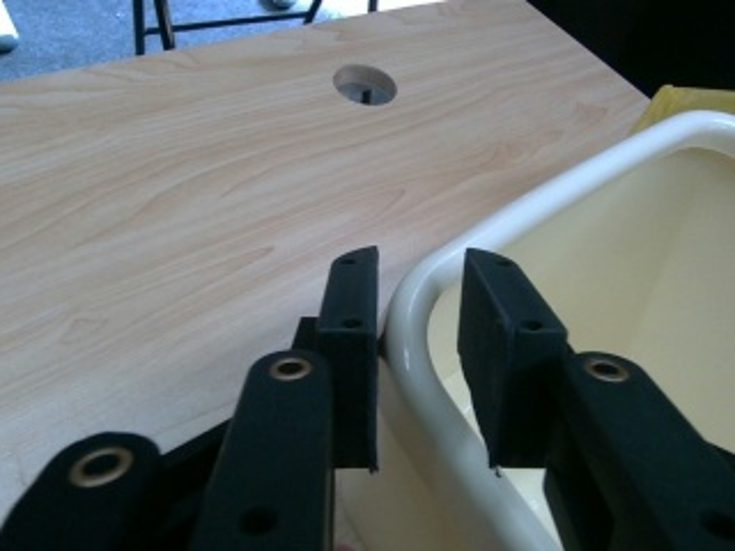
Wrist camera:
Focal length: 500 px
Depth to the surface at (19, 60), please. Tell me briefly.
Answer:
The surface at (19, 60) has a depth from the camera of 118.1 centimetres.
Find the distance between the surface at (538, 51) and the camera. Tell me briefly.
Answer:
From where the picture was taken, the surface at (538, 51) is about 46.4 centimetres away.
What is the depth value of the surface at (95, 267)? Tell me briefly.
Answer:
The distance between the lens and the surface at (95, 267) is 25.6 centimetres.
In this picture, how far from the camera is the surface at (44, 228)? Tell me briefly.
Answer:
The z-distance from the camera to the surface at (44, 228) is 26.4 centimetres.
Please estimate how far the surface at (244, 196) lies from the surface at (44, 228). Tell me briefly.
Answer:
As the crow flies, the surface at (244, 196) to the surface at (44, 228) is 10.6 centimetres.
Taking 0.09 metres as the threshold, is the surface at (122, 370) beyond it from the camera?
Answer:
yes
